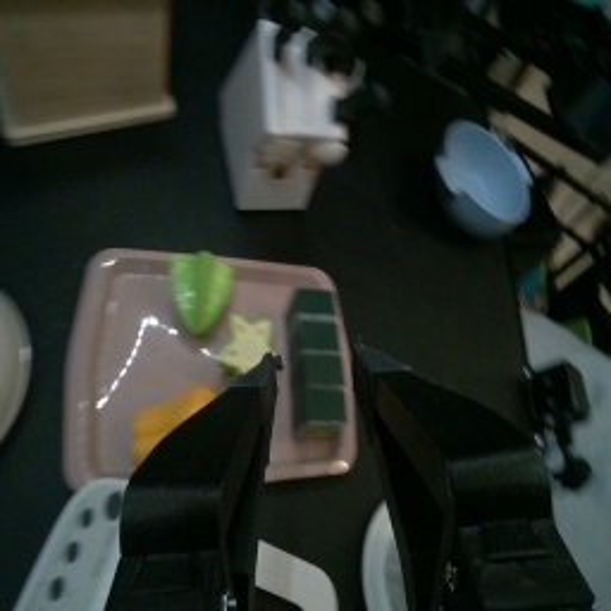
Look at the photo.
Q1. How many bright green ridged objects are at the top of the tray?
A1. There is one.

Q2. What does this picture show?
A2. A black gripper is held over a dark table with a tray of colourful objects, a white box-shaped holder and a light blue bowl-like container.

Q3. For this image, is the camera closer to the pink tray located at 149,359 or not, when compared with the spot at pixel 254,218?
A3. Yes

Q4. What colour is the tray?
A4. The tray is pink.

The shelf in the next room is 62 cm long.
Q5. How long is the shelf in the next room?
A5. The shelf in the next room is 62 cm long.

